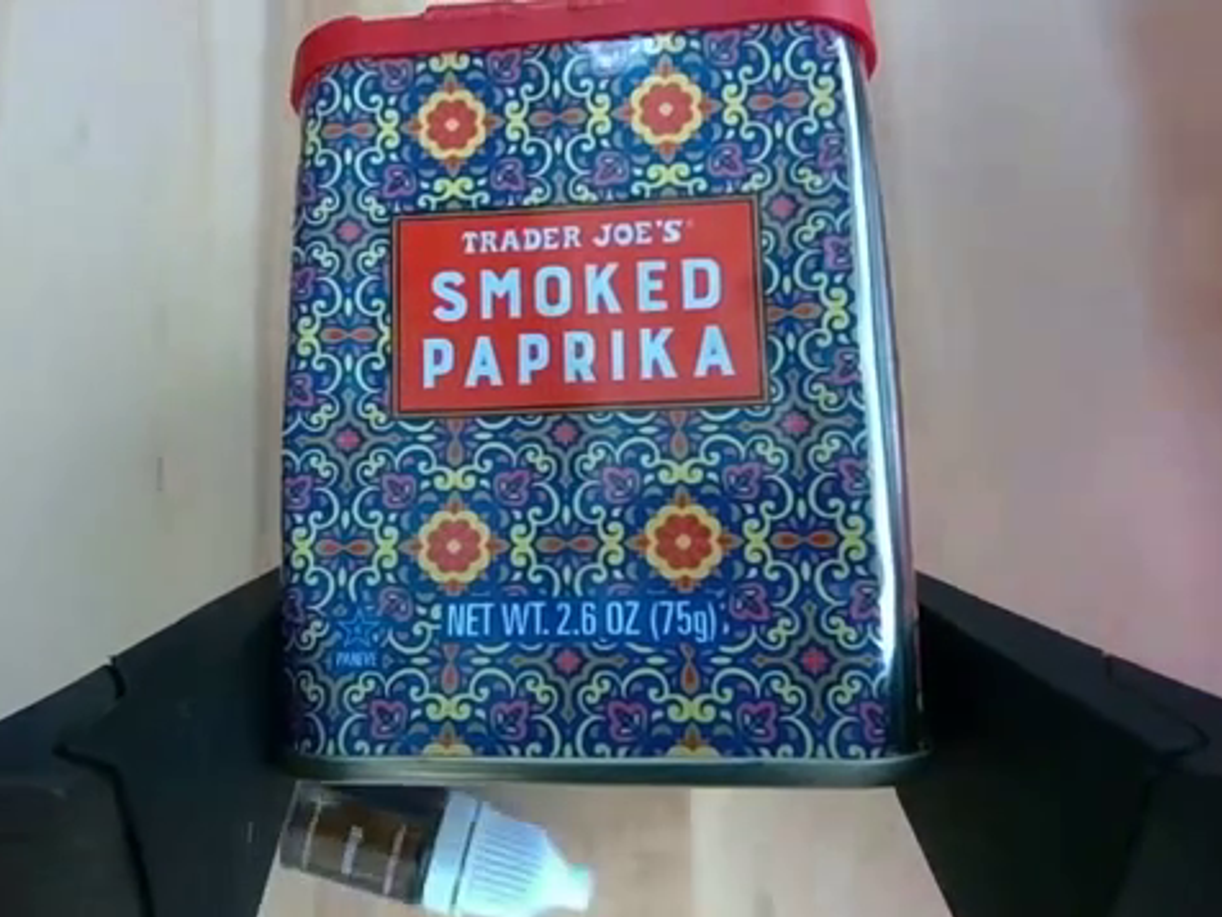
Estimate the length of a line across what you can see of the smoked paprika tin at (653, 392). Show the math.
Physical size ≈ 6.0 cm
Edges: (286, 392), (897, 392)
Size in pixels = 897 − 286 = 611 px
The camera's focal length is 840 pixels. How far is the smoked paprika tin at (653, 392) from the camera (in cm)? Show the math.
Distance = focal length × physical size ÷ size in pixels = 840 × 6.0 ÷ 611 = 8.2 cm
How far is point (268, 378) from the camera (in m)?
0.160
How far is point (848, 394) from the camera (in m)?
0.078
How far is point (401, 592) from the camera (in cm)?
8.0
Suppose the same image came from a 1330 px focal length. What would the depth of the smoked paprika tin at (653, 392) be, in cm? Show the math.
Distance = focal length × physical size ÷ size in pixels = 1330 × 6.0 ÷ 611 = 13.1 cm
